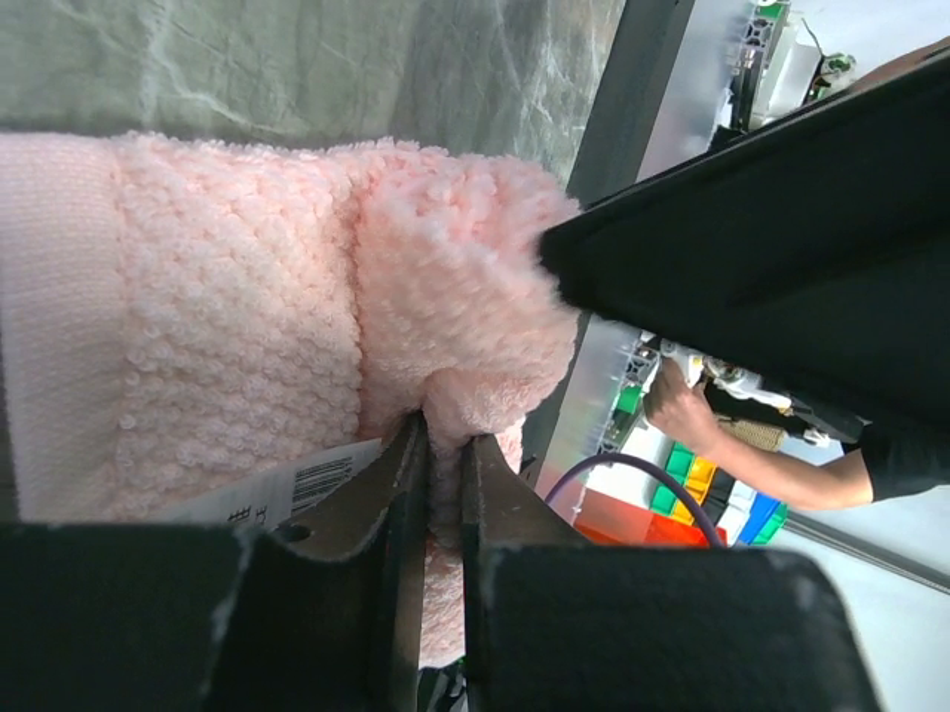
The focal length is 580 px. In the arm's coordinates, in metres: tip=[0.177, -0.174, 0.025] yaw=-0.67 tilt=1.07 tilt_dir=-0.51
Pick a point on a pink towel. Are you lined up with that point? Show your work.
Pink towel: pixel (223, 312)
Going straight down, the gripper lands at: (411, 411)
Offset right in the image ≈ -0.040 m
Offset up in the image ≈ 0.059 m
Image right, in the arm's axes = (cos(yaw), sin(yaw)) = (cos(-0.67), sin(-0.67)) = (0.784, -0.621)
Image up, in the arm's axes = (-sin(yaw), cos(yaw)) = (0.621, 0.784)
Move = offset right × image right + offset up × image up = -0.040 × (0.784, -0.621) + 0.059 × (0.621, 0.784) = (0.005, 0.071) m
Goal = tip + move = (0.177, -0.174) + (0.005, 0.071) = (0.182, -0.103) m
Length of the move = √(0.005² + 0.071²) = 0.071 m
Lined up (within 0.02 m)? 0.071 ≥ 0.02, so no
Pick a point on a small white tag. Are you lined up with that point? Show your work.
Small white tag: pixel (264, 497)
Going straight down, the gripper lands at: (411, 411)
Offset right in the image ≈ -0.046 m
Offset up in the image ≈ 0.020 m (as if seen from straight overhead; perspective puts the point's pixel below the landing spot)
Image right, in the arm's axes = (cos(yaw), sin(yaw)) = (cos(-0.67), sin(-0.67)) = (0.784, -0.621)
Image up, in the arm's axes = (-sin(yaw), cos(yaw)) = (0.621, 0.784)
Move = offset right × image right + offset up × image up = -0.046 × (0.784, -0.621) + 0.020 × (0.621, 0.784) = (-0.024, 0.044) m
Goal = tip + move = (0.177, -0.174) + (-0.024, 0.044) = (0.153, -0.130) m
Length of the move = √((-0.024)² + 0.044²) = 0.050 m
Lined up (within 0.02 m)? 0.050 ≥ 0.02, so no
